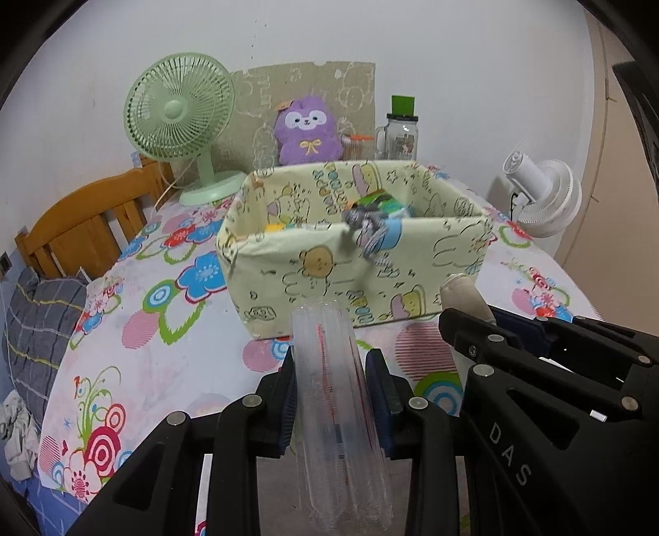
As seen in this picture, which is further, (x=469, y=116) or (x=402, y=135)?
(x=469, y=116)

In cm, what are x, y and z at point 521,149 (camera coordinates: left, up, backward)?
(-68.1, 49.6, -61.6)

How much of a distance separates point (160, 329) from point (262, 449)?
0.220 metres

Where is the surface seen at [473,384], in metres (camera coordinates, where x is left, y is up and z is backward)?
(-0.040, -0.028, -0.061)

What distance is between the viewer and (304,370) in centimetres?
11.6

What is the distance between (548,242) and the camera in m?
0.828

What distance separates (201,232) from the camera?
358 millimetres

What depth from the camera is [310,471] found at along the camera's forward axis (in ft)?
0.265

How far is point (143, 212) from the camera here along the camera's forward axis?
583mm

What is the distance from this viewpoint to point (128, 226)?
573mm

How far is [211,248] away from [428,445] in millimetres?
343

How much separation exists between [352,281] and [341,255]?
0.024 metres

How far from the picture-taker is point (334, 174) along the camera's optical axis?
260mm

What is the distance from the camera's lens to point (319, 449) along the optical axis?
0.086m

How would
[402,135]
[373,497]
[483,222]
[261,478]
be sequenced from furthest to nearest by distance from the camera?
[402,135] → [483,222] → [261,478] → [373,497]

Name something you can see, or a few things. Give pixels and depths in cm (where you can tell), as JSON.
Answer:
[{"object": "purple plush toy", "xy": [307, 132], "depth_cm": 45.9}, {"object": "clear plastic package", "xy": [336, 412]}, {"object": "white fan", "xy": [544, 198]}, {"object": "beige roll", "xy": [461, 293], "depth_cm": 13.1}, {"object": "green lid", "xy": [403, 106], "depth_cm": 42.2}, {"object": "green table fan", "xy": [181, 120], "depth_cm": 30.2}]

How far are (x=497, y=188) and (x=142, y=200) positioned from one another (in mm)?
1167

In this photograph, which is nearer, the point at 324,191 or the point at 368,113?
the point at 324,191
